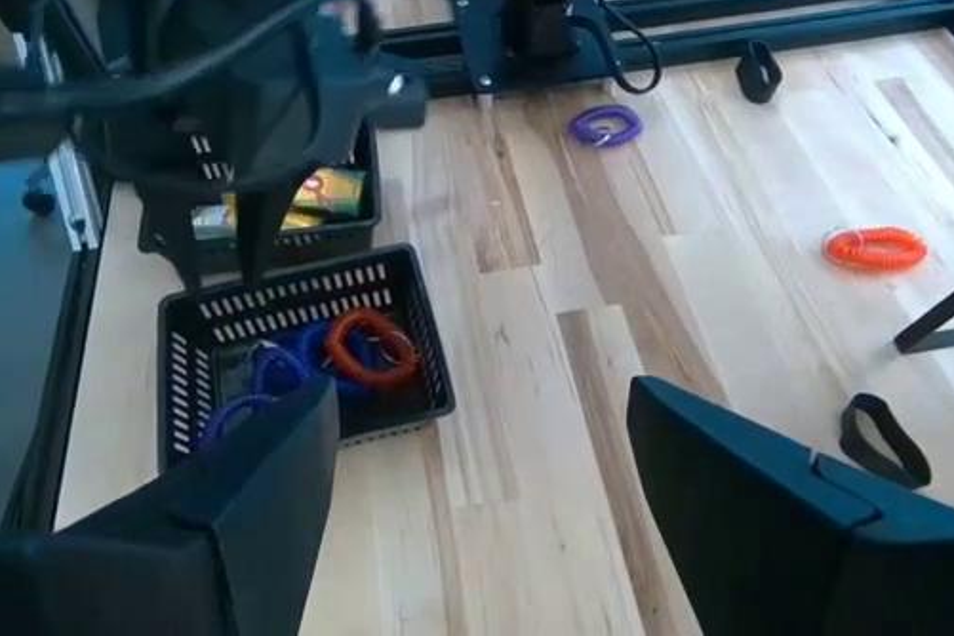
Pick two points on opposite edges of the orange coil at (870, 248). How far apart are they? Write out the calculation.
True size: about 6.8 cm
Endpoints: (823, 248), (926, 248)
Apparent size = 926 - 823 = 103 px
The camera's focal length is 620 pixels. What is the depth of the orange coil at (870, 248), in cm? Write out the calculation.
Distance = focal length * true size / apparent size = 620 * 6.8 / 103 = 40.9 cm
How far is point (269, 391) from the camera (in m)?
0.38
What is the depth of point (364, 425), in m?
0.35
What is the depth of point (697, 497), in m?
0.08
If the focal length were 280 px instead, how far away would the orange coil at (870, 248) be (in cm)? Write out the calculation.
Distance = focal length * true size / apparent size = 280 * 6.8 / 103 = 18.5 cm
